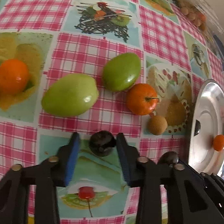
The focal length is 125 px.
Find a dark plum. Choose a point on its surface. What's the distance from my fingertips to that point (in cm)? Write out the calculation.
Where the fingertips would meet: pixel (96, 135), depth ≈ 13.1 cm
Dark plum: pixel (101, 145), depth ≈ 11.4 cm
Forward = object depth − fingertip depth = 11.4 − 13.1 = -1.7 cm
Right of the fingertips ≈ 0.5 cm
Down from the fingertips ≈ 0.7 cm
Distance = √(forward² + right² + down²) = √((-1.7)² + 0.5² + 0.7²) = 1.9 cm
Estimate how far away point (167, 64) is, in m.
0.17
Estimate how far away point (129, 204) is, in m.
0.13
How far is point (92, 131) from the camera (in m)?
0.14
